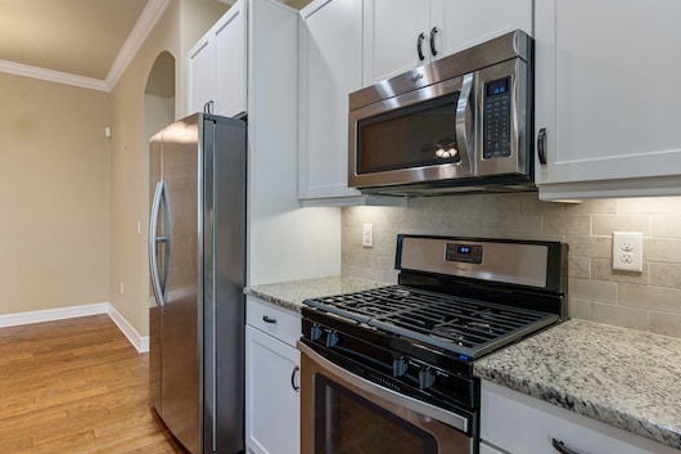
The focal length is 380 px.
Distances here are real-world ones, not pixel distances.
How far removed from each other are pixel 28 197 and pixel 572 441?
5.52 m

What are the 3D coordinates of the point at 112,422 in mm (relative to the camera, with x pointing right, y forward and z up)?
(-1357, 2353, -1162)

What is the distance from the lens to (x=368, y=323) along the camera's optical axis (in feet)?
3.94

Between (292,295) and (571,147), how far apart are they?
1191 mm

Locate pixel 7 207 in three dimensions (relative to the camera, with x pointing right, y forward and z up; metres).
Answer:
(-3.71, 4.37, 0.22)

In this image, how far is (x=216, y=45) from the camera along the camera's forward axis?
2.20 m

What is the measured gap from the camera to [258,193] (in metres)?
1.91

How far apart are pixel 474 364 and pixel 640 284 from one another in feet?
2.13

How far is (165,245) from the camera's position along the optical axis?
2076 mm

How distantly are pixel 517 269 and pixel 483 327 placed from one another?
350 mm

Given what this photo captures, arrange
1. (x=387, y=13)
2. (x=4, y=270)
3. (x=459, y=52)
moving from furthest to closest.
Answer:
(x=4, y=270) → (x=387, y=13) → (x=459, y=52)

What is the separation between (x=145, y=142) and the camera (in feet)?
11.6

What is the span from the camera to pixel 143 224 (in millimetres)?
3599

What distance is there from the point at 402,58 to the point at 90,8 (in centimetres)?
301

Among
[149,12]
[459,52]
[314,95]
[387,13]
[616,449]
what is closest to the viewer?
[616,449]

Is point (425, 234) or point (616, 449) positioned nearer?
point (616, 449)

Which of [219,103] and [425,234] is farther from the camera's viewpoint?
[219,103]

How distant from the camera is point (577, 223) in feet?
4.19

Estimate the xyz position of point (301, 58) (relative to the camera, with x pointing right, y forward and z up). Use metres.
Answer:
(-0.20, 1.99, 0.88)

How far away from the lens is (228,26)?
207cm

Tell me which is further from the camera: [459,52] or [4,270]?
[4,270]

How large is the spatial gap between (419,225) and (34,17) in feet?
12.3

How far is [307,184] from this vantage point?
6.48 ft
